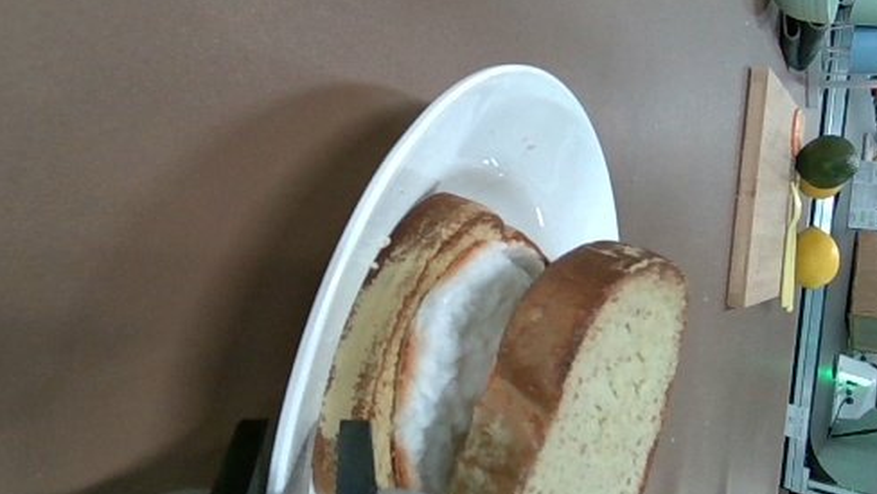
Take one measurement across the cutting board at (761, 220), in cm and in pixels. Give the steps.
True size ≈ 23.8 cm
Opposite edges: (753, 305), (775, 76)
Size in pixels = √((775 - 753)² + (305 - 76)²) = 230 px
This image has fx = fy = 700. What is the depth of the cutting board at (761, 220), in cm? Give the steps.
Distance from the camera = focal length × true size / size in pixels = 700 × 23.8 / 230 = 72.4 cm
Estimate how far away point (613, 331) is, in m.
0.176
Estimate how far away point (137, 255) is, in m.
0.147
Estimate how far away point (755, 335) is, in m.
0.839
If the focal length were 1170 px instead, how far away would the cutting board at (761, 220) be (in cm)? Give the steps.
Distance from the camera = focal length × true size / size in pixels = 1170 × 23.8 / 230 = 121.1 cm
